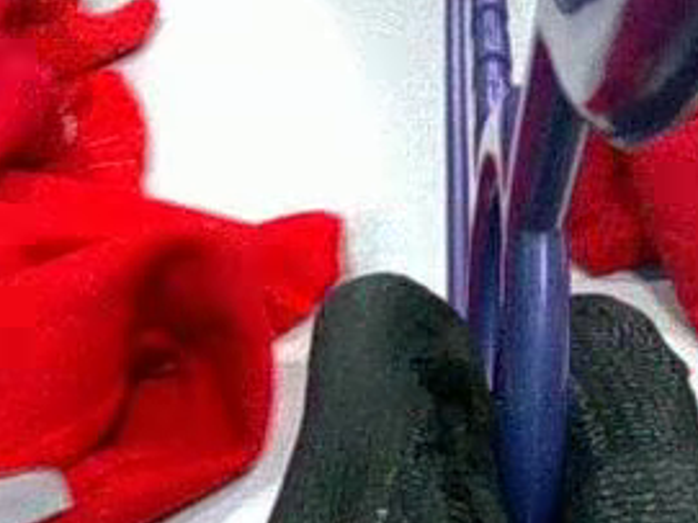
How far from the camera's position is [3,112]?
1.164 ft

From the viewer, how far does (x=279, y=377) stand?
30.6 cm

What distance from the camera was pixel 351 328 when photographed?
0.077 metres

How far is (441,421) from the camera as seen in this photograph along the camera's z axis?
0.221 feet

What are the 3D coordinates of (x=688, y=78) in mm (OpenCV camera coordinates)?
(17, -9, 51)

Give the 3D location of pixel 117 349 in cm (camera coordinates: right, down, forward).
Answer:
(-5.8, 2.2, 26.6)

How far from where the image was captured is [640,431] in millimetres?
67

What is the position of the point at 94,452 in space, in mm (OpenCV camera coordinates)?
(-61, 46, 258)

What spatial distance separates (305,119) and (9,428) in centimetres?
23.8

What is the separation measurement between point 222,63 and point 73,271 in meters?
0.278

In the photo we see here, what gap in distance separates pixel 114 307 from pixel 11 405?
3.3cm

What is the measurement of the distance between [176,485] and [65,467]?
2.7cm

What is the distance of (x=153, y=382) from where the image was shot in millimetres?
280

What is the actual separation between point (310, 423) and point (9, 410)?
19.7 cm

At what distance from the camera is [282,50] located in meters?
0.530

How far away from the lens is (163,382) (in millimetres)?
281

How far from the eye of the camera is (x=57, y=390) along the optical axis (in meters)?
0.256
